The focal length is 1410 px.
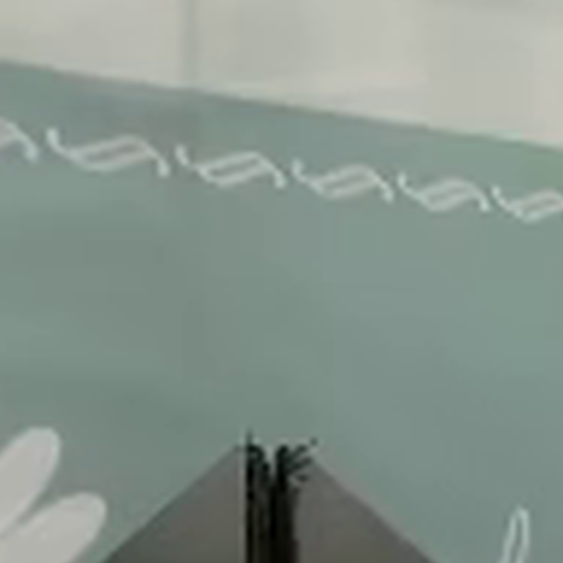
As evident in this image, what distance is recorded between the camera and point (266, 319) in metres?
0.367

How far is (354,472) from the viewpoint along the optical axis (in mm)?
376

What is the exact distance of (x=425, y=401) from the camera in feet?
1.282

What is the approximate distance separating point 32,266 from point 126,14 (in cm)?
7.0

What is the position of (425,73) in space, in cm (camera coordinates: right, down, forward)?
(4.1, -6.0, 40.4)

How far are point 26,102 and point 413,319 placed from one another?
0.124 metres

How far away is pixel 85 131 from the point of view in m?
0.346

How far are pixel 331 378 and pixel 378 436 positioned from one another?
2.2cm

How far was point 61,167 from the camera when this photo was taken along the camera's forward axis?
0.341 metres

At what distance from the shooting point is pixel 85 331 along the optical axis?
0.340m

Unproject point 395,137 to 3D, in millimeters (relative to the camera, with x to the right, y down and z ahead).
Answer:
(32, -40, 396)

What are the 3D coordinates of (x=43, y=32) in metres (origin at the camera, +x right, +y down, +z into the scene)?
(-0.058, -0.061, 0.342)

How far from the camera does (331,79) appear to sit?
0.386 m

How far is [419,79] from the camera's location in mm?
403

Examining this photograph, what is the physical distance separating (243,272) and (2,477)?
8.3 centimetres

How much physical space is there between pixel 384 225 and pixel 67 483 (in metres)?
0.117

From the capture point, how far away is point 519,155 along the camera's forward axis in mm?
420

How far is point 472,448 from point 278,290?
0.076 metres
